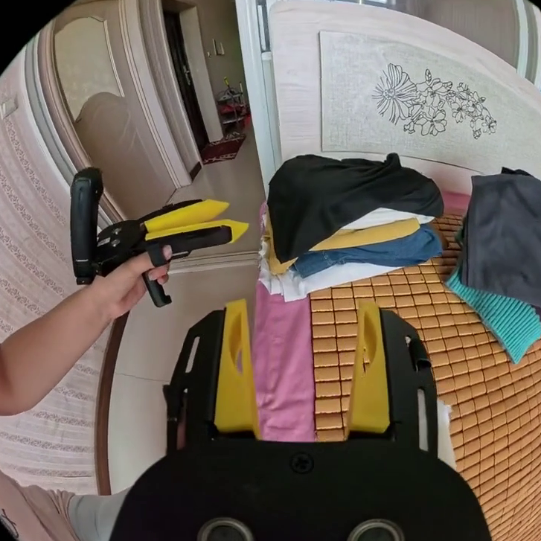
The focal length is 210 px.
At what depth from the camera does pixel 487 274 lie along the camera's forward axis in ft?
0.762

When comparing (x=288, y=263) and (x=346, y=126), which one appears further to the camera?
(x=346, y=126)

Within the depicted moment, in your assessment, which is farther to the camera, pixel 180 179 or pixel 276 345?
pixel 180 179

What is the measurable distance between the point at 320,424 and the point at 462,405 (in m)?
0.238

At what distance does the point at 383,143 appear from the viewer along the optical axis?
0.433m

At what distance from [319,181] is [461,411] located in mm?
431

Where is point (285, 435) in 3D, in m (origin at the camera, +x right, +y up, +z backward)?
(0.013, -0.227, -0.231)

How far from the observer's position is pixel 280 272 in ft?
1.148

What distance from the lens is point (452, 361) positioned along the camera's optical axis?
0.231 m

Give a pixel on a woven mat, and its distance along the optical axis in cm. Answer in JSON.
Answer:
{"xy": [475, 374], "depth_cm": 20.7}

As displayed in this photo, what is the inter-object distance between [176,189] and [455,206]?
195.6 centimetres

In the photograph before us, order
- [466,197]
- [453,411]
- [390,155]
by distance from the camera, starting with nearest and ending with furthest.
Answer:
[453,411] → [390,155] → [466,197]

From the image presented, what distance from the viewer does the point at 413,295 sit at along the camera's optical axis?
1.036 ft

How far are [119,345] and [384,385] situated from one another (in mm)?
1193

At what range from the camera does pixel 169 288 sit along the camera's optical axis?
3.411 feet

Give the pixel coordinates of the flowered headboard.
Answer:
[428,98]

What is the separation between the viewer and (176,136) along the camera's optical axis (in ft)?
5.019

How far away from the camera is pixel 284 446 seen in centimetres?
4.2

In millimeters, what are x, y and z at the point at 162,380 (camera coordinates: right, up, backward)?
(-471, -438, -744)
